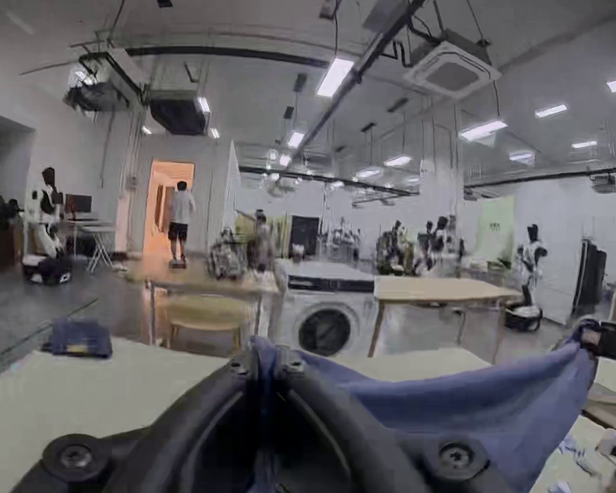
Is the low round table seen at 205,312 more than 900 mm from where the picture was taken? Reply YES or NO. YES
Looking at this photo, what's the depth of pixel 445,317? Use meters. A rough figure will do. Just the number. 3.87
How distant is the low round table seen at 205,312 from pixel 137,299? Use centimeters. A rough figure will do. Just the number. 182
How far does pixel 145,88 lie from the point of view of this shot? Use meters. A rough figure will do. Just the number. 4.50
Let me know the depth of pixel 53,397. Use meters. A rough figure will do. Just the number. 0.42
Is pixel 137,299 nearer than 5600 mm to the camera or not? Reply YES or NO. YES
